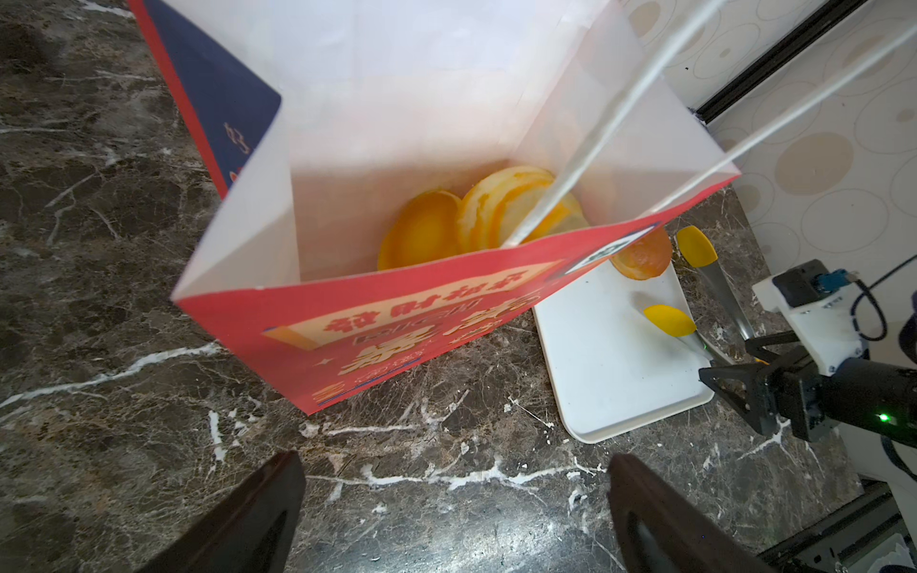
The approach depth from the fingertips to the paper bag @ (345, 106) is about 10.8 cm.
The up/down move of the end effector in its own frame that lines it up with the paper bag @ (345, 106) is 9.0 cm up.
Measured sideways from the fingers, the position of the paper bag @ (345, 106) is 5.1 cm to the left.
